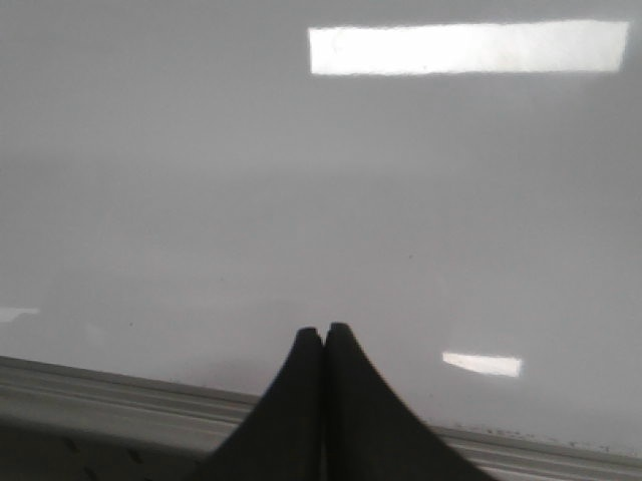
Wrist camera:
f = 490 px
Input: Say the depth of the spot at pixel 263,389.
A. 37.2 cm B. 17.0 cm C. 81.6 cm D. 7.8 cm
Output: B
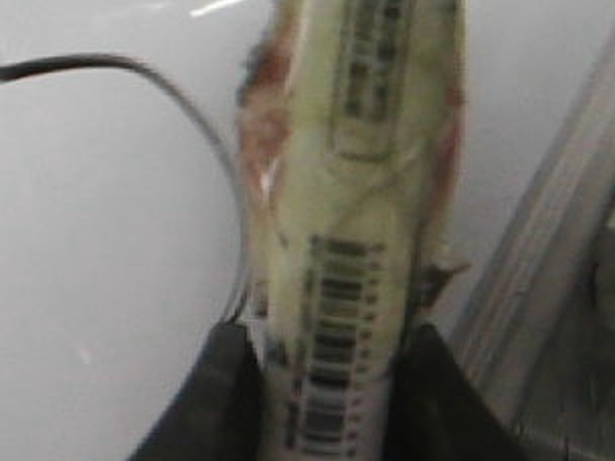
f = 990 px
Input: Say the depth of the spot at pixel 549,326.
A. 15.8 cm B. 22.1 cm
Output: B
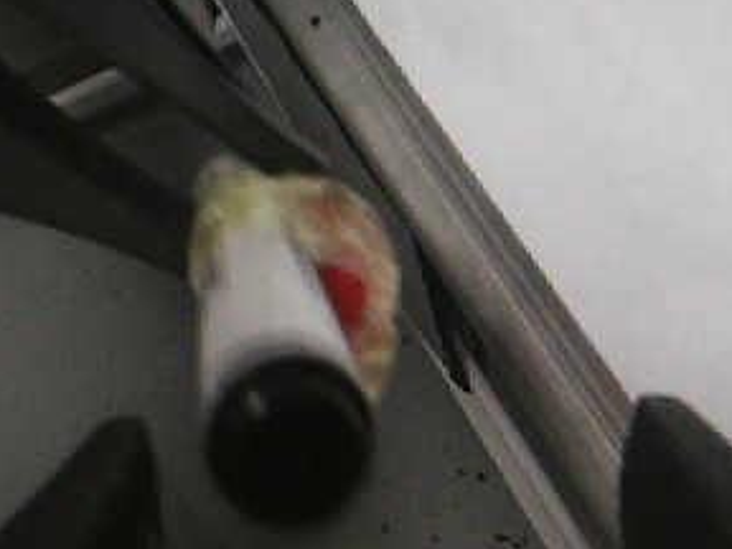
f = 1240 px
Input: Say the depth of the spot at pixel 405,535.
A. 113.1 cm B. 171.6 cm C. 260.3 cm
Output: A
